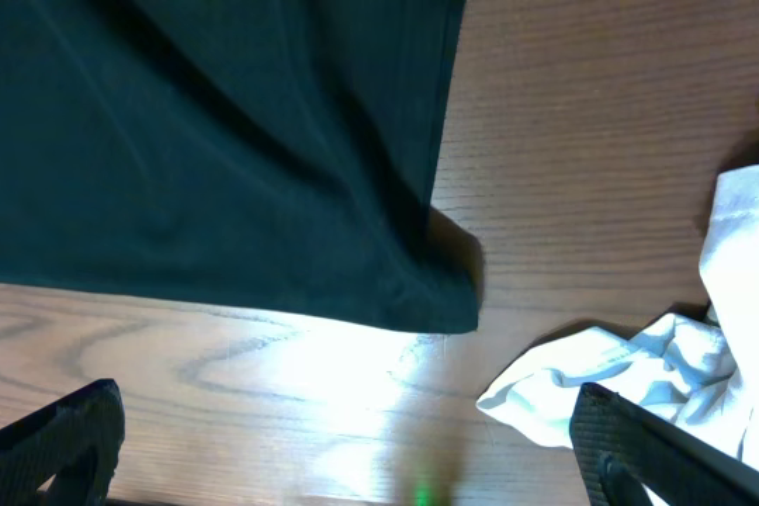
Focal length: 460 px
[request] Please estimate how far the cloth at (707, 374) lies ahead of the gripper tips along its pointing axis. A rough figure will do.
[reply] About 0.11 m, forward only.
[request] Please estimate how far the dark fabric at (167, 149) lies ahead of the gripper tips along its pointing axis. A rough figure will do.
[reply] About 0.17 m, forward only.
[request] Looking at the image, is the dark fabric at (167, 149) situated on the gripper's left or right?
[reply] Easy: left.
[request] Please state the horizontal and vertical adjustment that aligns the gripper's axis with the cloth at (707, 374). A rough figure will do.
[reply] Move 0.18 m right and 0.08 m down.
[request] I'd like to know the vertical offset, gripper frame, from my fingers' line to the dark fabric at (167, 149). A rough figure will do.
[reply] That's 0.02 m up, gripper frame.
